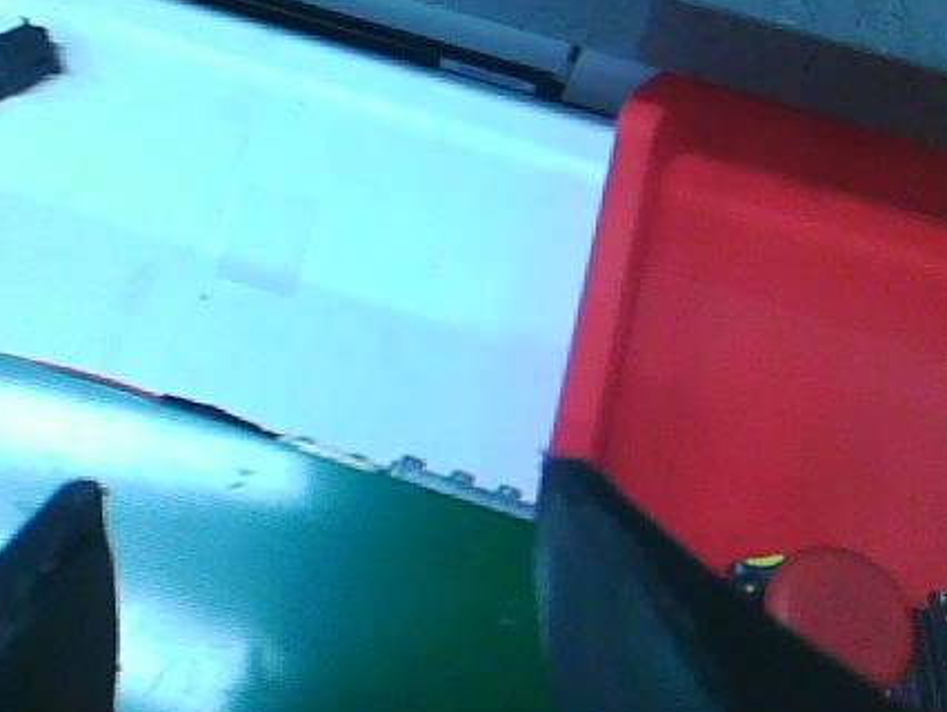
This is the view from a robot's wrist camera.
What's the distance between the gripper's fingertips and the red tray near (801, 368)? Answer: 12.5 in
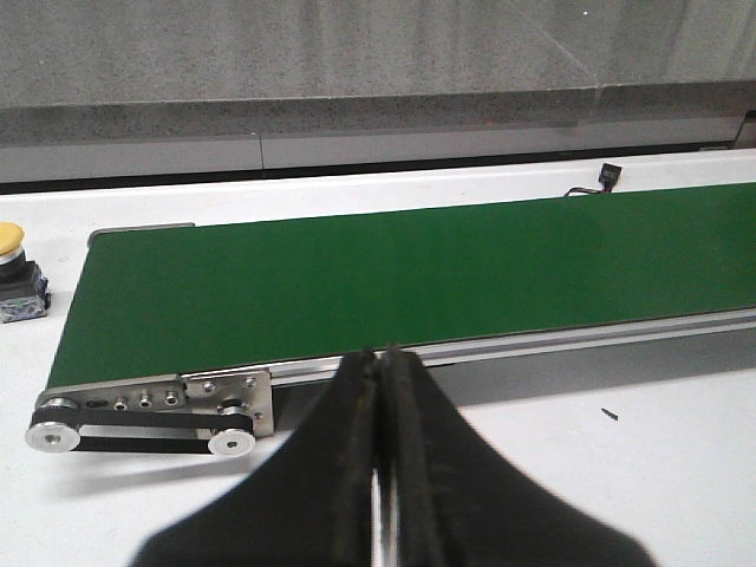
What's the distance between the gripper's fingertips and the long green conveyor belt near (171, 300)? Answer: 12.6 in
